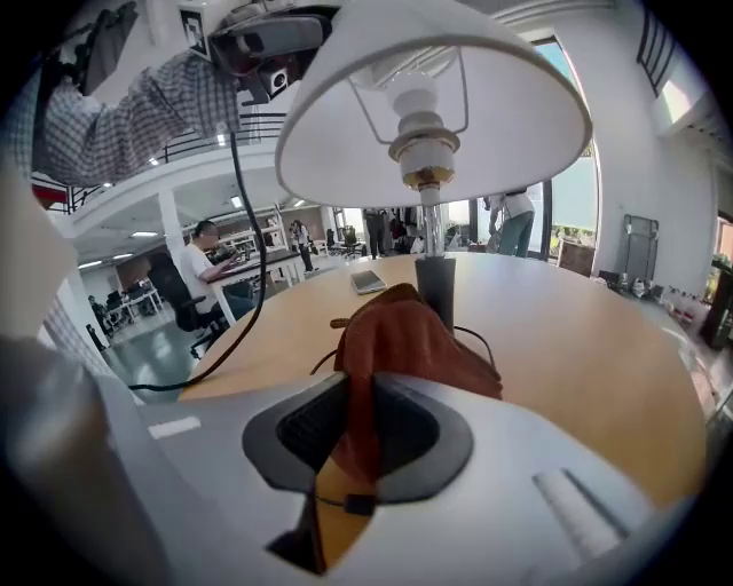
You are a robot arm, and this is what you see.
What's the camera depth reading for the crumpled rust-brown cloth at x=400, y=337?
About 11.3 cm
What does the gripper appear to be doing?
Picking up or moving a cloth
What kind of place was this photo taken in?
It was taken in a large, bright indoor workspace with white walls and an upper level with railings.
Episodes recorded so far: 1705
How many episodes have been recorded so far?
So far, 1705 episodes have been recorded.
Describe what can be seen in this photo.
A gripper with black-tipped jaws is holding a reddish-brown cloth over a round wooden table, with a lamp with a white shade and a flat dark device nearby. Behind it is a bright, open workspace where a person sits at a desk and others stand further back. An arm in a checked sleeve is visible at the upper left.
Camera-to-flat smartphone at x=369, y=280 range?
About 49.4 cm
